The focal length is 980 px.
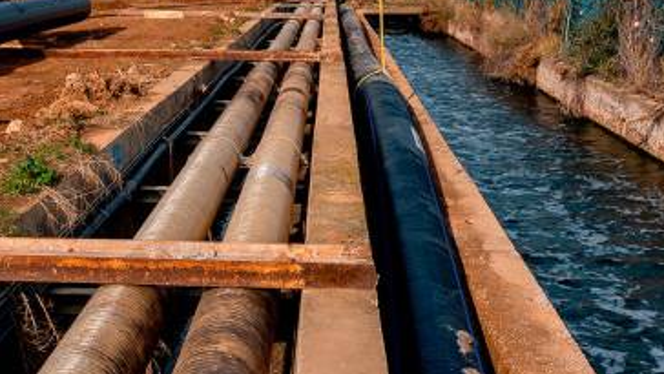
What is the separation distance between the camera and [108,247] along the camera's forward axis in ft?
16.3

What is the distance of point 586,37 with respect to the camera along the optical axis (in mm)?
18056

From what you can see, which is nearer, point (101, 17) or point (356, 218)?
point (356, 218)

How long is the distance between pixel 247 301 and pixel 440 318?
1.14 m

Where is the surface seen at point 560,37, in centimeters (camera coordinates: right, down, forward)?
(463, -308, 2072)

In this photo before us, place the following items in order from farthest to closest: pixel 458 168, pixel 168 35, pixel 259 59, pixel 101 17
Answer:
pixel 101 17
pixel 168 35
pixel 259 59
pixel 458 168

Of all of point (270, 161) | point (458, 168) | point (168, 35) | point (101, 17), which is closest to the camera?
point (270, 161)

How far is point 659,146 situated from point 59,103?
8354mm

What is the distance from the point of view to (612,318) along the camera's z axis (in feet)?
27.6

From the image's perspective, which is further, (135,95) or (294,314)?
(135,95)

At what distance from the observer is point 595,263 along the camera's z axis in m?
9.82

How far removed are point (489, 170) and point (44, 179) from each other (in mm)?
8094

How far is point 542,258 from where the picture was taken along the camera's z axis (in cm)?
994

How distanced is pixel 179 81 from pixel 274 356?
5.94m

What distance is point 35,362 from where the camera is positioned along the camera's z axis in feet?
18.5

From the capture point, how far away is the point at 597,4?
1839cm

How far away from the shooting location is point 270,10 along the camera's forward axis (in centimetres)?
2754

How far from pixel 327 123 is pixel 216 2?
876 inches

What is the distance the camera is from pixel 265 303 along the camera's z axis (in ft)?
16.5

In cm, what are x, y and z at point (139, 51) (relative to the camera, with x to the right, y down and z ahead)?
(-284, -199, 1428)

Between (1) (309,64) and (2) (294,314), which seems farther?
(1) (309,64)

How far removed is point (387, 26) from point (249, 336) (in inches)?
1322

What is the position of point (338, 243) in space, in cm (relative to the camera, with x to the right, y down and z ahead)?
(3, 32, 567)
